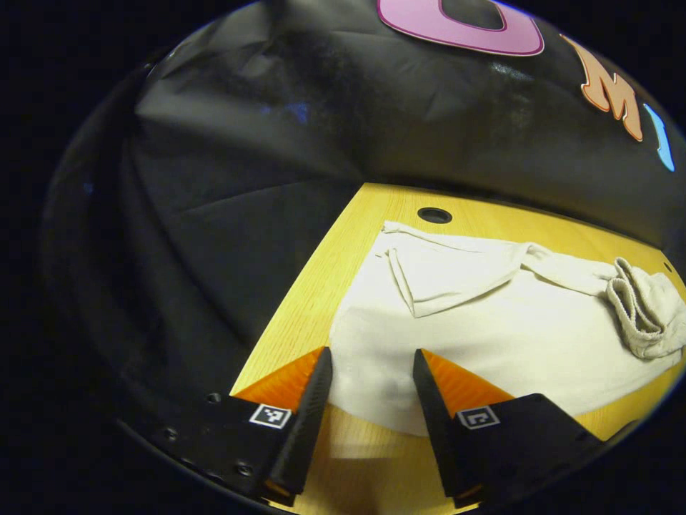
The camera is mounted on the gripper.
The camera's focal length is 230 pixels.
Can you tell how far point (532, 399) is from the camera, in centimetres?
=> Roughly 5.2 centimetres.
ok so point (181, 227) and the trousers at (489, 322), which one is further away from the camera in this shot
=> It's point (181, 227).
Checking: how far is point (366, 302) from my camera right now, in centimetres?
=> Looks like 18.2 centimetres.
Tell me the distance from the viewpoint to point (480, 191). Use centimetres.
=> The camera is 37.9 centimetres from point (480, 191).
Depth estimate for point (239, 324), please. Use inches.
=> Roughly 21.1 inches from the viewpoint.
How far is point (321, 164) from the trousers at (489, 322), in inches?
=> Approximately 15.5 inches.
